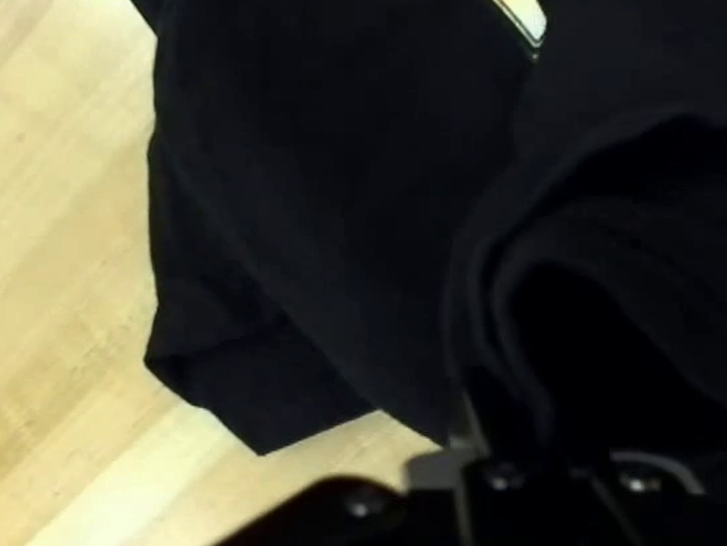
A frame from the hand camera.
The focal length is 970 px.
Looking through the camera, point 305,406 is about 34 cm away.
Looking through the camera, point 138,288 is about 36 cm away.
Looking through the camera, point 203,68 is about 27 cm away.
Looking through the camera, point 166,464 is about 38 cm away.
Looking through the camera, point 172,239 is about 34 cm away.
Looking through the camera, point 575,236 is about 17 cm away.
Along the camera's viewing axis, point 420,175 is 29 cm out.
